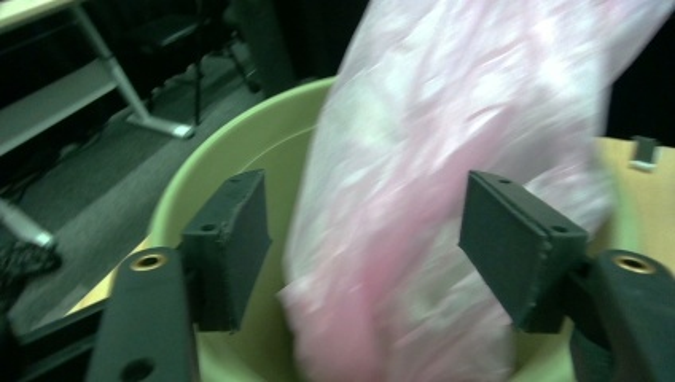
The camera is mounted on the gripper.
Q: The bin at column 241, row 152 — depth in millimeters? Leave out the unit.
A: 230
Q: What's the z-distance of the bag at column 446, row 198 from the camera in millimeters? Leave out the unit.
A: 119
